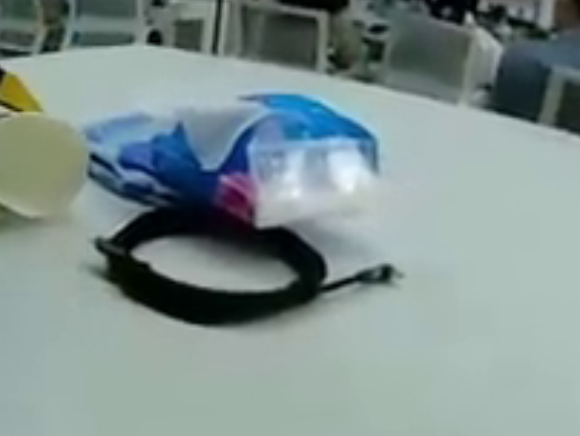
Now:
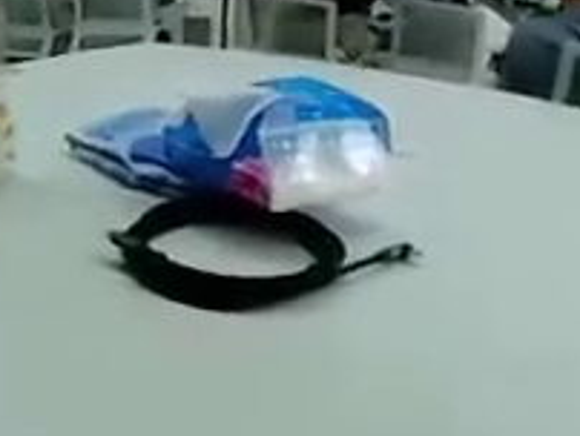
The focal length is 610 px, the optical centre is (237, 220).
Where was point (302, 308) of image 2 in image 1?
[285, 324]
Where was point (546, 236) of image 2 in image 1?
[528, 262]
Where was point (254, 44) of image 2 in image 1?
[244, 50]
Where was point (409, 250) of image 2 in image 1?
[390, 272]
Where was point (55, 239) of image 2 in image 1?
[41, 244]
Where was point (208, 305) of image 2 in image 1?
[190, 318]
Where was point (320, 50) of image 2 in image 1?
[310, 60]
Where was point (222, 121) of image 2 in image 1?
[211, 135]
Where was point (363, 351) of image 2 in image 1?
[342, 371]
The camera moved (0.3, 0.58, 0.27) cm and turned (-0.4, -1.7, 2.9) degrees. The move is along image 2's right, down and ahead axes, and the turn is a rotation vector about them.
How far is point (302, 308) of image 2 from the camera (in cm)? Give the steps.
Match in image 1: (285, 324)
Lens distortion: small
With the camera's turn undone = (285, 324) rotated by (0.4, 1.7, -2.9) degrees = (308, 317)
Disparity in y = 317 - 308 = 9 px, too small to triangulate
Depth by eye ≈ 31.1 cm
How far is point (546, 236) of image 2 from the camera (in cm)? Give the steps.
Match in image 1: (528, 262)
Lens distortion: too large to triangulate
Depth by eye ≈ 42.1 cm
